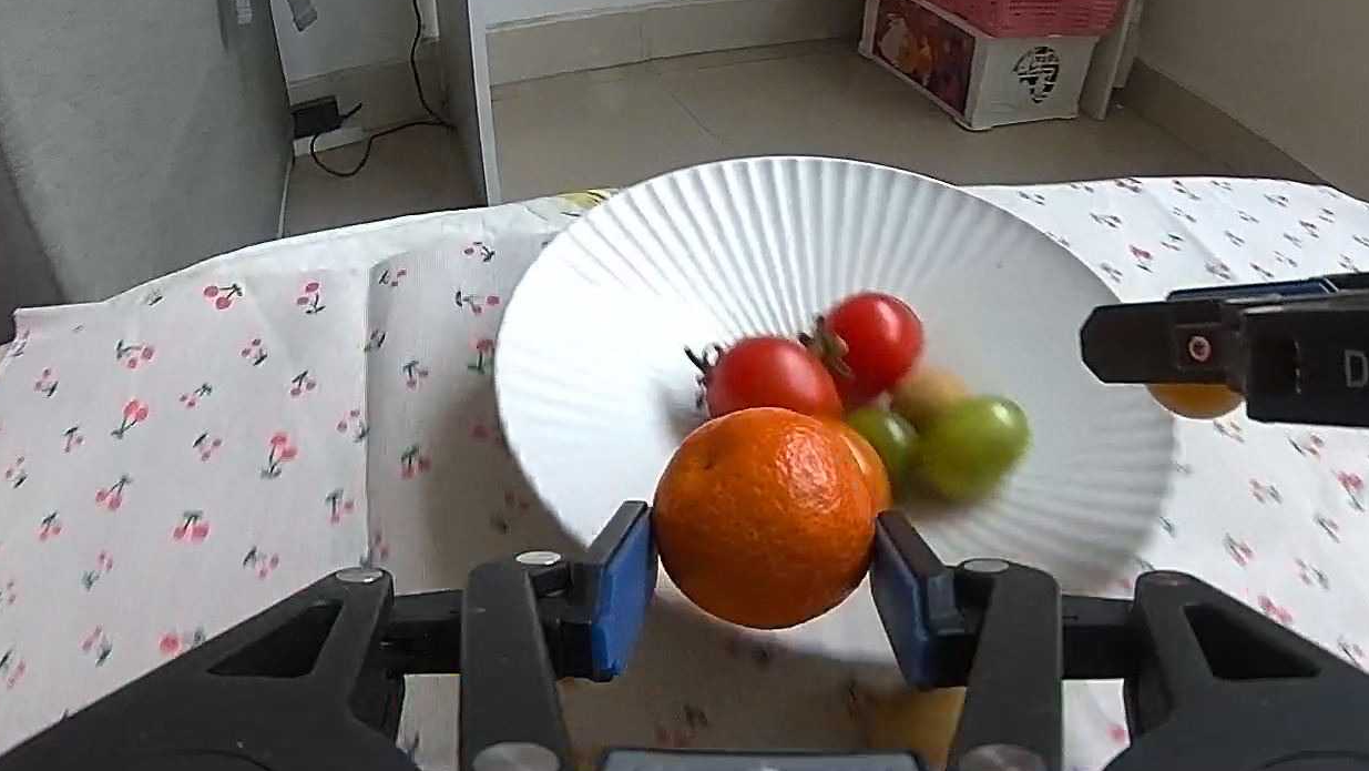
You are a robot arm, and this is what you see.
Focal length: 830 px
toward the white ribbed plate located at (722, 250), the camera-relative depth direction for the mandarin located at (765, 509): farther
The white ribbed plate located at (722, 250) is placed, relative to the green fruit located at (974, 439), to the left in this shot.
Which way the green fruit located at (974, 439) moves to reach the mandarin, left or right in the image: left.
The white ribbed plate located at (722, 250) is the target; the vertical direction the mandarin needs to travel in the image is up.
